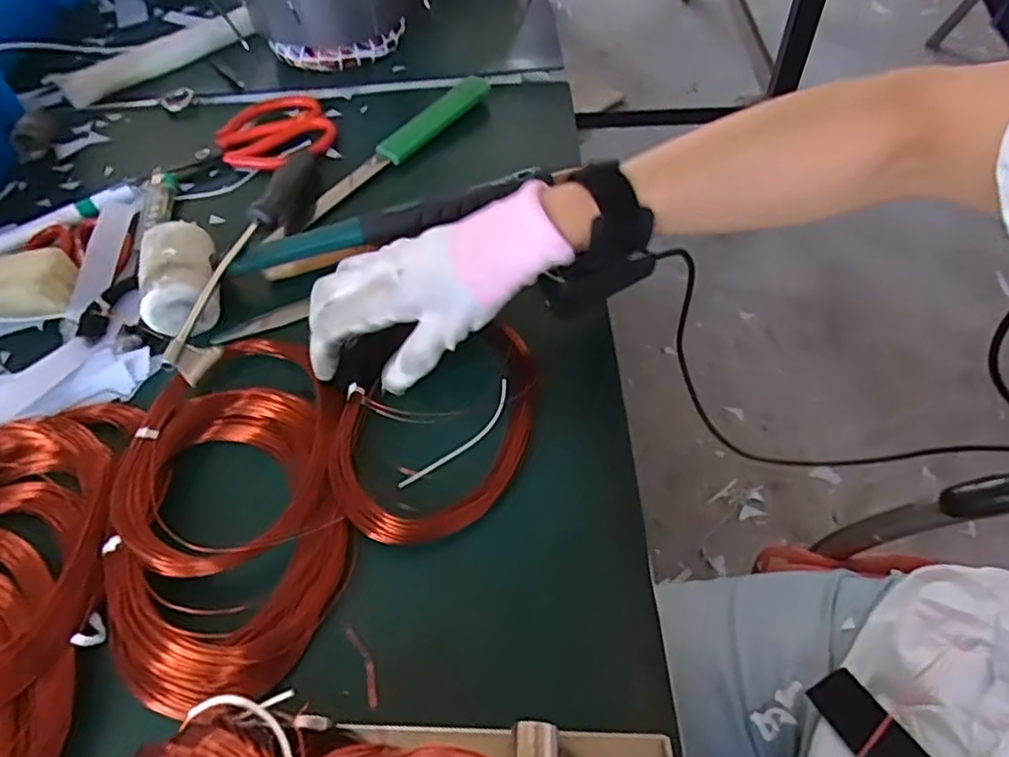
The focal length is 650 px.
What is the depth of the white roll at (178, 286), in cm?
43.1
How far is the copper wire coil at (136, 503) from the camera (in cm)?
35.1
